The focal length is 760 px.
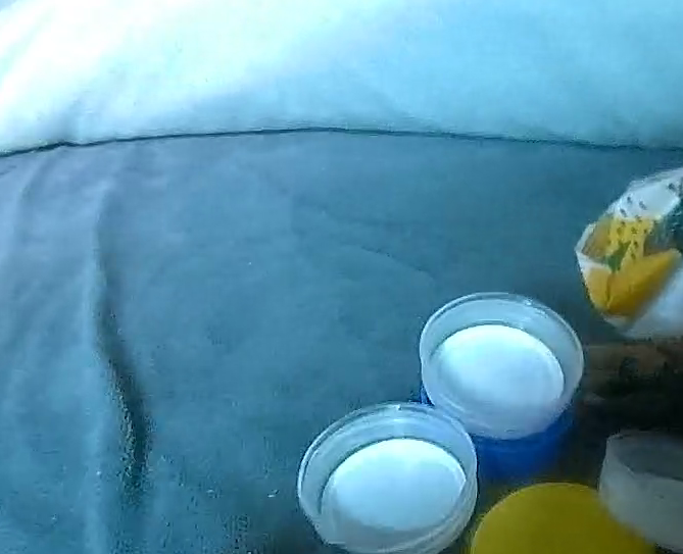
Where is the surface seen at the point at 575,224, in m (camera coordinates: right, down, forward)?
(0.088, -0.021, 0.282)

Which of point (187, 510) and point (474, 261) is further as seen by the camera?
point (474, 261)

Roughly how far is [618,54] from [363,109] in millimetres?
134

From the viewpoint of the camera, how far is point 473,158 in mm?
350

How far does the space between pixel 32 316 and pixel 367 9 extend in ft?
0.715

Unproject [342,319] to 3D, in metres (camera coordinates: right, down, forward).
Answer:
(0.000, 0.014, 0.251)

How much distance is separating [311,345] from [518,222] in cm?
10.0

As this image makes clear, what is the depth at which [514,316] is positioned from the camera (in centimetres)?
19.7

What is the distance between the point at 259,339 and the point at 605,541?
0.468 feet

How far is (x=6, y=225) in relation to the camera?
1.319ft

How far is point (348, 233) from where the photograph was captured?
0.306 meters

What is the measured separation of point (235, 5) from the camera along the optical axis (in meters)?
0.411

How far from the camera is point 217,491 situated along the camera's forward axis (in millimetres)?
191

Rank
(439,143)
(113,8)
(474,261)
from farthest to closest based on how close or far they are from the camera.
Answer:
(113,8) → (439,143) → (474,261)

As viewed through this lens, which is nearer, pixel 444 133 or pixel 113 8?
pixel 444 133

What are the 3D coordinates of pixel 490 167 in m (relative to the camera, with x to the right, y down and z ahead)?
(0.066, -0.050, 0.338)

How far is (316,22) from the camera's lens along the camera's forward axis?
390mm

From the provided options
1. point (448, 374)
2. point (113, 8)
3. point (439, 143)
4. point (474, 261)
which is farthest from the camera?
point (113, 8)

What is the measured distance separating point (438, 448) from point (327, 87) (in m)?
0.272

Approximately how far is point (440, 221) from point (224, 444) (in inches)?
5.37

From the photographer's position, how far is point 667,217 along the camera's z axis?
0.175 meters

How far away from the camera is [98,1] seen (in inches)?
17.92

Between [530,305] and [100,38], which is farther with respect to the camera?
[100,38]
